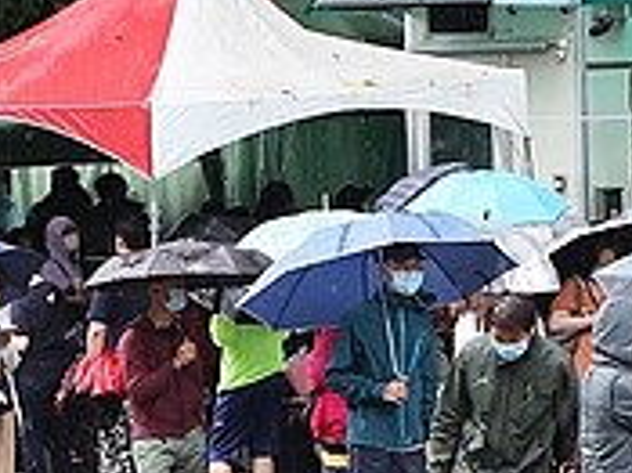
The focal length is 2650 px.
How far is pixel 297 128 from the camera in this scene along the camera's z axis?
22798 mm

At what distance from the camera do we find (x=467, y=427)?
35.0 feet

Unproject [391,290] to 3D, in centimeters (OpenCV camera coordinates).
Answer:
(33, 24, 1161)

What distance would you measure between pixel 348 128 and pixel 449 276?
11041 millimetres

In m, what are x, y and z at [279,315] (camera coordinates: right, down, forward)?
(-0.16, 0.35, 11.78)

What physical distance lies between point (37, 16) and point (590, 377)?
11456 mm

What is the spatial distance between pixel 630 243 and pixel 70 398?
3953 mm

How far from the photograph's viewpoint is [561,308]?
1336 cm

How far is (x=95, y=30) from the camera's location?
16433mm

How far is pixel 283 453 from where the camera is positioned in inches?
633

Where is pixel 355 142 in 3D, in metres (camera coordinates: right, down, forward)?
(0.35, -0.82, 23.17)

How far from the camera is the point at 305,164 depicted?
900 inches

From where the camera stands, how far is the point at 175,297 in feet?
44.1

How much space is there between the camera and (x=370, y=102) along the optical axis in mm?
15870

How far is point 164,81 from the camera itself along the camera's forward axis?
15.4m

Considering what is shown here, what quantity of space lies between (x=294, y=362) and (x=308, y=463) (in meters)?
1.27

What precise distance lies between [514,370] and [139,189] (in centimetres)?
1305
